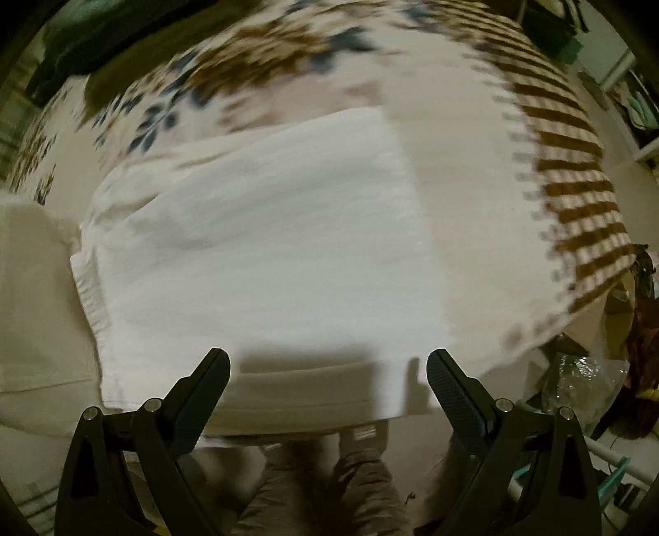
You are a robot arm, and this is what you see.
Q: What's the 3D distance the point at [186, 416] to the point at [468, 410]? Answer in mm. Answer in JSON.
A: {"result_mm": 92}
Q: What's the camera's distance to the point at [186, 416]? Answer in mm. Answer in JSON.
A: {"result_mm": 63}
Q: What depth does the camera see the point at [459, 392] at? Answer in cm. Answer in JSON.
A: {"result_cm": 7.3}
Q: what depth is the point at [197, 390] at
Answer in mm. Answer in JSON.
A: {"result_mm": 73}
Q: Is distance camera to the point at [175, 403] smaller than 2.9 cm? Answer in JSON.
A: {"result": false}
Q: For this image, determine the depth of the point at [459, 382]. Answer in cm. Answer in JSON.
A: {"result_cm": 7.6}
